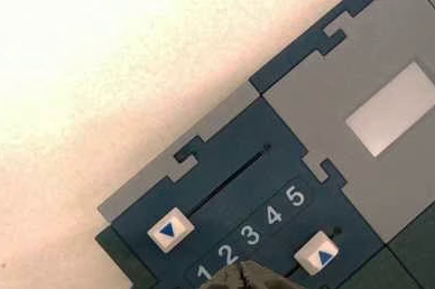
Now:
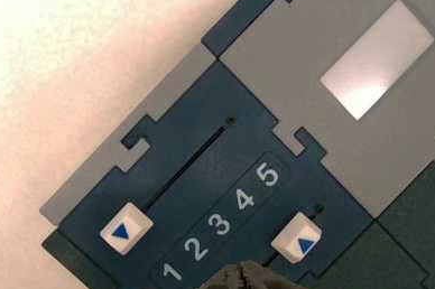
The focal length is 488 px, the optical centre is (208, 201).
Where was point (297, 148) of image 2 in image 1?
[322, 176]
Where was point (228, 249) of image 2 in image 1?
[256, 257]
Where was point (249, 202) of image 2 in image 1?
[277, 218]
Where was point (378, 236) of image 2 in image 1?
[387, 260]
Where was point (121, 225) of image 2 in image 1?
[168, 225]
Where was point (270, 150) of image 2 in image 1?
[299, 176]
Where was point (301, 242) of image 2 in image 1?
[320, 254]
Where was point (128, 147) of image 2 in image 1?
[179, 161]
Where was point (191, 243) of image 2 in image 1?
[224, 249]
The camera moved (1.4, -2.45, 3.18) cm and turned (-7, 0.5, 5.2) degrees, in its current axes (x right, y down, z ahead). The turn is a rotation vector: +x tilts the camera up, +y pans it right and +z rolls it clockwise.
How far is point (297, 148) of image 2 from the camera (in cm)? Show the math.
In image 1: (322, 176)
Lens distortion: small
Corrected for the turn = (322, 176) rotated by (7, -0.5, -5.2) degrees = (314, 105)
Shift in y = 105 − 148 = -43 px
Pixels from centre = 105 − 201 = -96 px
Depth = (focal length × move down − pixels from centre × move ahead) / shift = (488 × (-2.45) − (-96) × 3.18) / (-43) = (-1195.6 − (-305.28)) / (-43) = -890.32 / (-43) = 20.7 cm
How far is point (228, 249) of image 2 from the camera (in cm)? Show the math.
In image 1: (256, 257)
Lens distortion: small
Corrected for the turn = (256, 257) rotated by (7, -0.5, -5.2) degrees = (254, 193)
Shift in y = 193 − 249 = -56 px
Pixels from centre = 193 − 201 = -8 px
Depth = (focal length × move down − pixels from centre × move ahead) / shift = (488 × (-2.45) − (-8) × 3.18) / (-56) = (-1195.6 − (-25.44)) / (-56) = -1170.16 / (-56) = 20.9 cm
